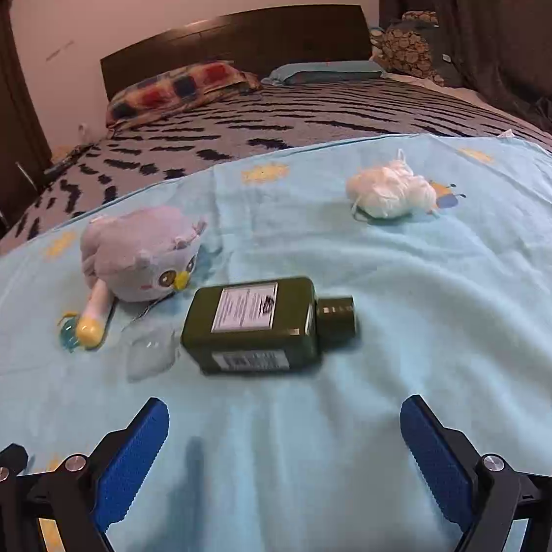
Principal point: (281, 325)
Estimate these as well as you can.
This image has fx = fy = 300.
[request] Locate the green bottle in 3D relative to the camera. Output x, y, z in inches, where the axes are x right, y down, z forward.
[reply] -0.2, 0.1, 5.2
